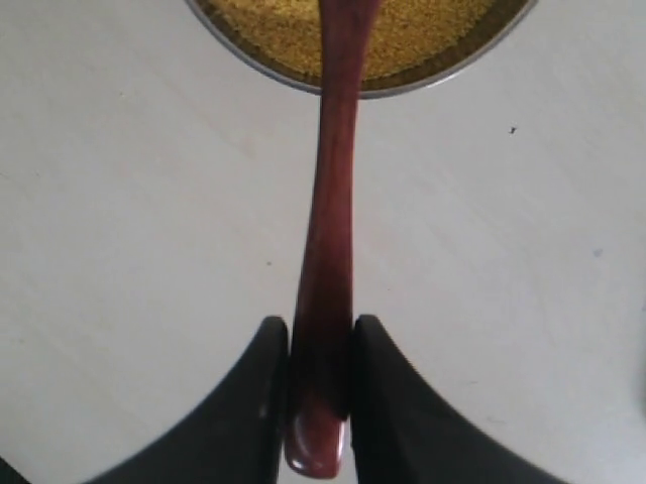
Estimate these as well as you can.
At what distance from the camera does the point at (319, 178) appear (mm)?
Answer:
110 mm
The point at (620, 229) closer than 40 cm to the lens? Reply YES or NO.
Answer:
YES
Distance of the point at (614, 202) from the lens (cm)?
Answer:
24.1 cm
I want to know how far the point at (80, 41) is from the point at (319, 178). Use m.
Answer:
0.185 m
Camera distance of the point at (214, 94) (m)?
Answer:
0.239 m
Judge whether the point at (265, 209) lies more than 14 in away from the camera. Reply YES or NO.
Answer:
NO
